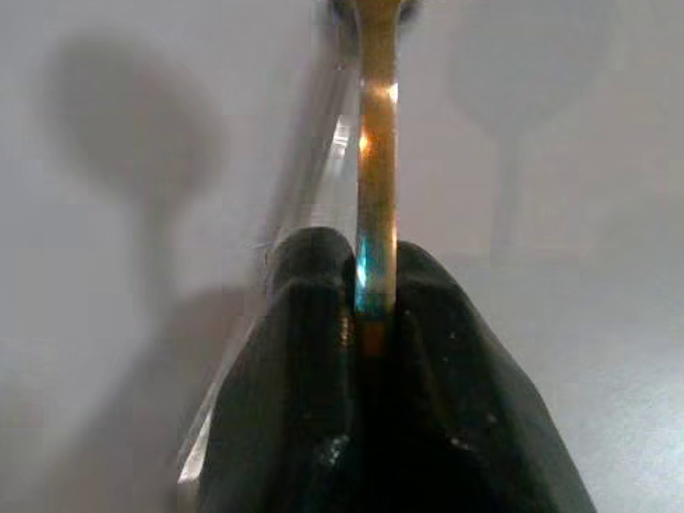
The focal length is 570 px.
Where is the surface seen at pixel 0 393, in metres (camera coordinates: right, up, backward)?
(-0.071, -0.029, -0.116)

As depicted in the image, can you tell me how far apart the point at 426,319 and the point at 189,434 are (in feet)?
0.218

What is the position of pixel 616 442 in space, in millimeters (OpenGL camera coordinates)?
(53, -36, -115)

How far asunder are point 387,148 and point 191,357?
0.210ft

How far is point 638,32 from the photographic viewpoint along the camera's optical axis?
0.149 m

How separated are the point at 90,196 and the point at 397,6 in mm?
85

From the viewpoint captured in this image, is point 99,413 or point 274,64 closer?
point 99,413

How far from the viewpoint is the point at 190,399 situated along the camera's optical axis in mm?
117

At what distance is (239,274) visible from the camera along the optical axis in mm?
127

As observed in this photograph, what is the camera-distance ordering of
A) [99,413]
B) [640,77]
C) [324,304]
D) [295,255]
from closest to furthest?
[324,304] < [295,255] < [99,413] < [640,77]

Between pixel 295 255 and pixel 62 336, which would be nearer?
pixel 295 255

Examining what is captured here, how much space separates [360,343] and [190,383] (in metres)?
0.057

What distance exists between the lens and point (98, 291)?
124 mm

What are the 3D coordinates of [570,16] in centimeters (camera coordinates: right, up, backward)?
(6.1, 6.4, -15.0)

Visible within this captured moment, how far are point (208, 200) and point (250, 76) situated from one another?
37 mm

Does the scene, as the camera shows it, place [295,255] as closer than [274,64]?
Yes

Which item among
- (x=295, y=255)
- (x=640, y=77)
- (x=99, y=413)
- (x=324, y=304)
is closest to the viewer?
(x=324, y=304)

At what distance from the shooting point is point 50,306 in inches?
4.82

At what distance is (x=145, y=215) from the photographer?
131mm

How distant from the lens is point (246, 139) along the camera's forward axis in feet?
0.456

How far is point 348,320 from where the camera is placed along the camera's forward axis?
0.070 m

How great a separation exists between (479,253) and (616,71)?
0.208 feet

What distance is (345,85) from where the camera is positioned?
145mm
